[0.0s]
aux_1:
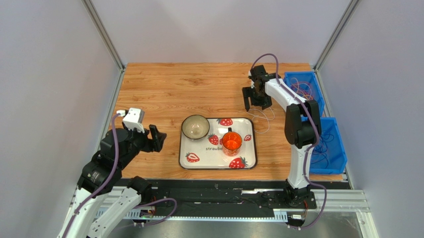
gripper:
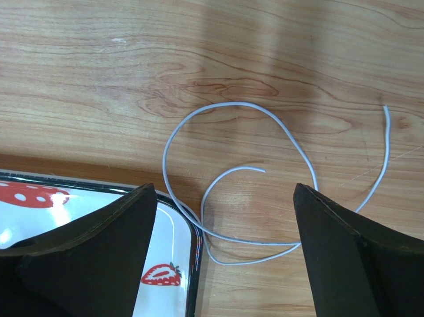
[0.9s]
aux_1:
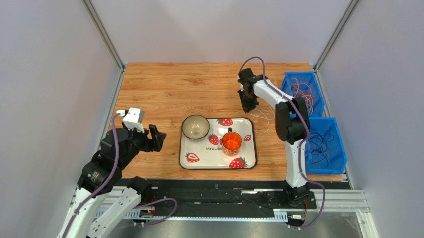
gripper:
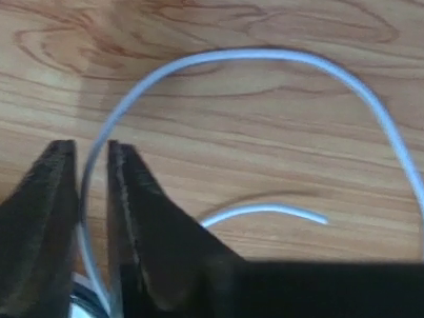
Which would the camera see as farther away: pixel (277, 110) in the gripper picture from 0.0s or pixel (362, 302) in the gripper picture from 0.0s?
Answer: pixel (277, 110) in the gripper picture from 0.0s
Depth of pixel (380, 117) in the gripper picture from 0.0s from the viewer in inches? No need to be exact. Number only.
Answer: 7
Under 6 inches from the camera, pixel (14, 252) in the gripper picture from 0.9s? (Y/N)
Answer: Y
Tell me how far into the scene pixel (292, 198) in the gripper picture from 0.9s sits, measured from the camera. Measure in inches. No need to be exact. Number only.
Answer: 7
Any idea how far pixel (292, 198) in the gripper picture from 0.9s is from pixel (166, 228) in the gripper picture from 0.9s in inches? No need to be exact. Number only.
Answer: 4
